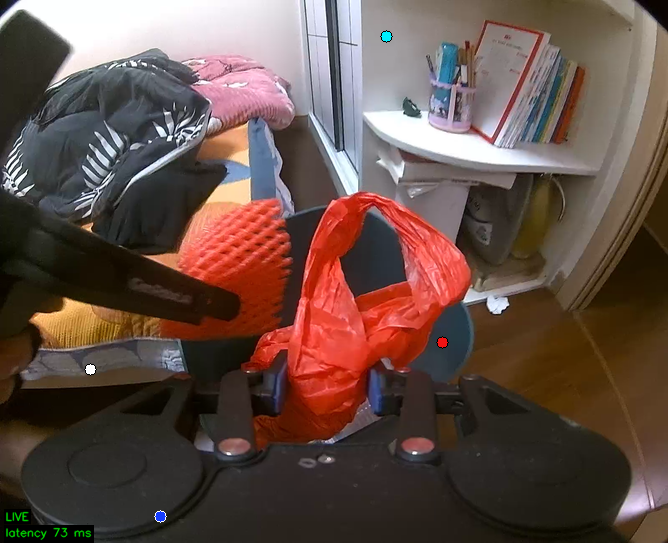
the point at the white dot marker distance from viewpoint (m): 0.409
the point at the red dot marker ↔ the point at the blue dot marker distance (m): 0.265
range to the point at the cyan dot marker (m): 0.484
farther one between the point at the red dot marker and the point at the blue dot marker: point at the red dot marker
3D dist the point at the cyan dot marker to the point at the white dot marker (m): 0.854
